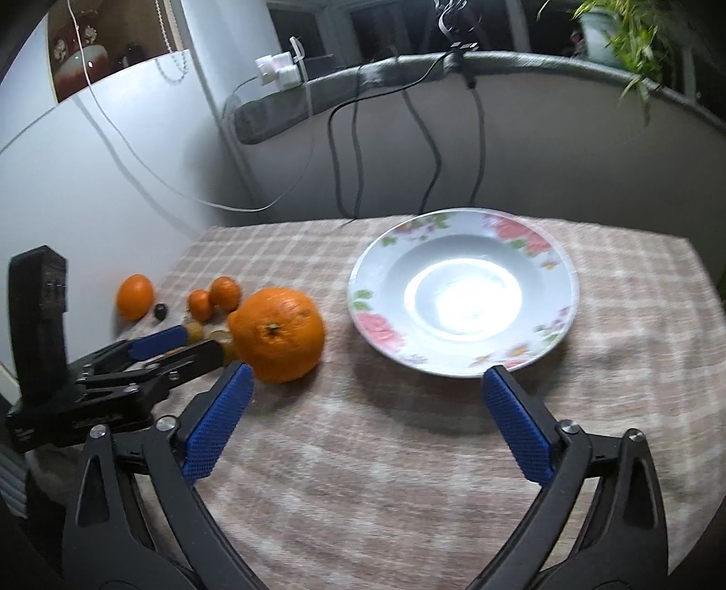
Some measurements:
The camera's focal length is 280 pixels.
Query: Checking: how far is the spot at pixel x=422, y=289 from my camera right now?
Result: 23.5 cm
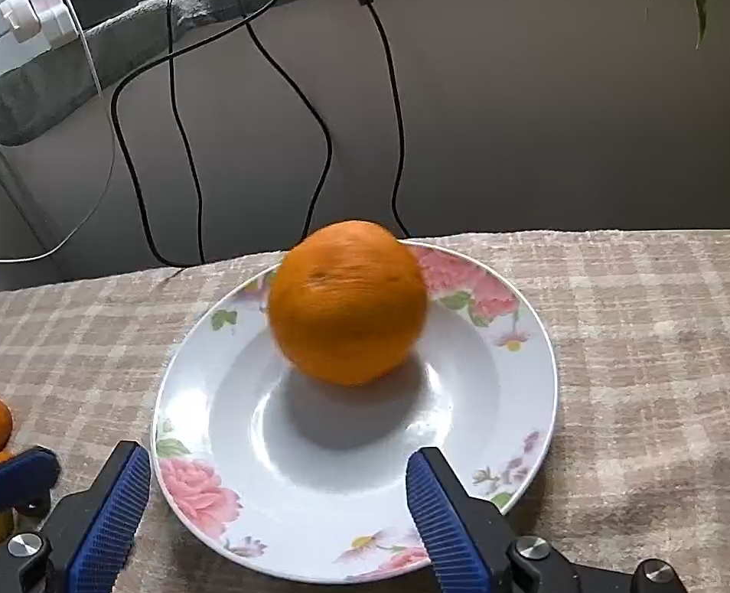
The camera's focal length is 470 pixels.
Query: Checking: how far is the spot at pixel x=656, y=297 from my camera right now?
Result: 23.5 cm
